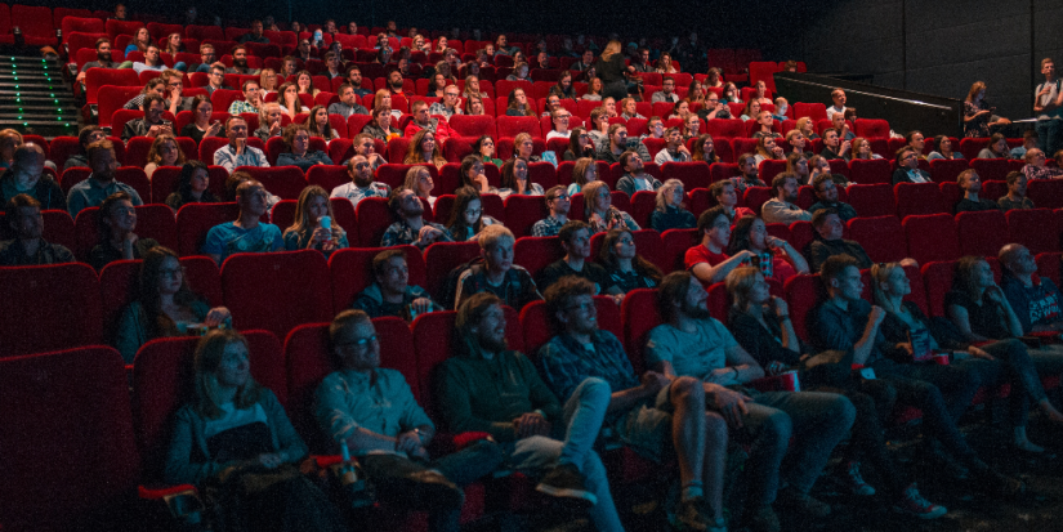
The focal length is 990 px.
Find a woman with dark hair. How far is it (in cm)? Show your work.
Pixel: (790, 354)
Edges: (728, 275), (924, 517)
Size in pixels = √((924 - 728)² + (517 - 275)²) = 311 px
Actual size ≈ 152.0 cm
Distance = focal length × actual size / size in pixels = 990 × 152.0 / 311 = 483.9 cm
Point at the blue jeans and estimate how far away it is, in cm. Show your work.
Pixel: (805, 432)
Edges: (750, 500), (831, 393)
Size in pixels = √((831 - 750)² + (500 - 393)²) = 134 px
Actual size ≈ 58.5 cm
Distance = focal length × actual size / size in pixels = 990 × 58.5 / 134 = 432.2 cm
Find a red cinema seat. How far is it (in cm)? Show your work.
Pixel: (284, 290)
Edges: (222, 289), (330, 290)
Size in pixels = √((330 - 222)² + (290 - 289)²) = 108 px
Actual size ≈ 53.1 cm
Distance = focal length × actual size / size in pixels = 990 × 53.1 / 108 = 486.8 cm
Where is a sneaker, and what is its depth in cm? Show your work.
Pixel: (566, 483)
Edges: (543, 477), (597, 497)
Size in pixels = √((597 - 543)² + (497 - 477)²) = 58 px
Actual size ≈ 21.9 cm
Distance = focal length × actual size / size in pixels = 990 × 21.9 / 58 = 373.8 cm
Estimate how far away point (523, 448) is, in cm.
393.9
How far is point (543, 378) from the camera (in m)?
4.466
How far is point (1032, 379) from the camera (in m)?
5.127
